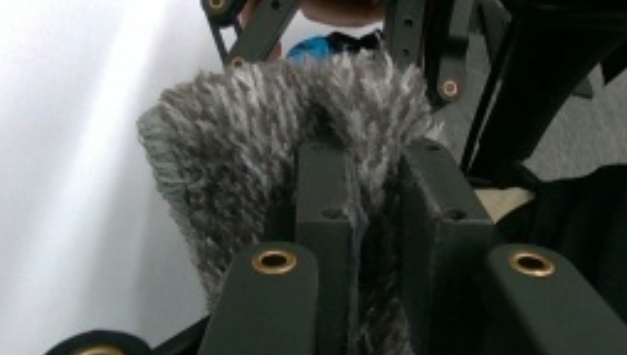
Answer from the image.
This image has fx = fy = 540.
Input: Would point x=43, y=18 be farther from the viewpoint than point x=546, y=193? Answer yes or no.
Output: No
Input: Point x=11, y=48 or point x=393, y=8, which one's closer?
Output: point x=393, y=8
Input: Check whether point x=413, y=35 lies at a greater depth than point x=470, y=228. Answer yes or no.
Output: Yes
Input: how far is point x=393, y=8 from point x=413, y=35 in real life
(Unit: metres)
Output: 0.012
Input: Estimate depth: point x=588, y=163. (Unit: metres)
Output: 1.274
Input: Estimate, in the real 3D scene, the distance from point x=43, y=18 to point x=588, y=163. (Unit: metres)
Output: 1.271
